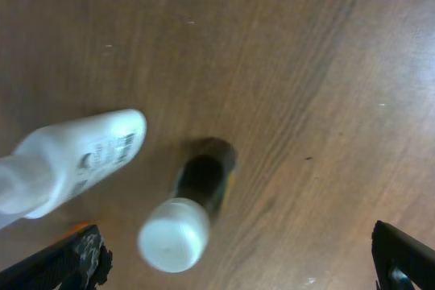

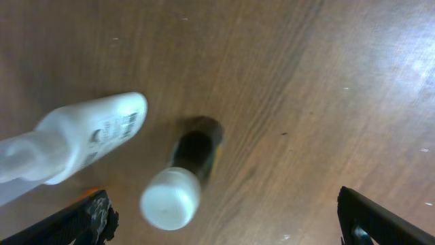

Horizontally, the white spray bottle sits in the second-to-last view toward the left.
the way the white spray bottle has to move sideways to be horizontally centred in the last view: right.
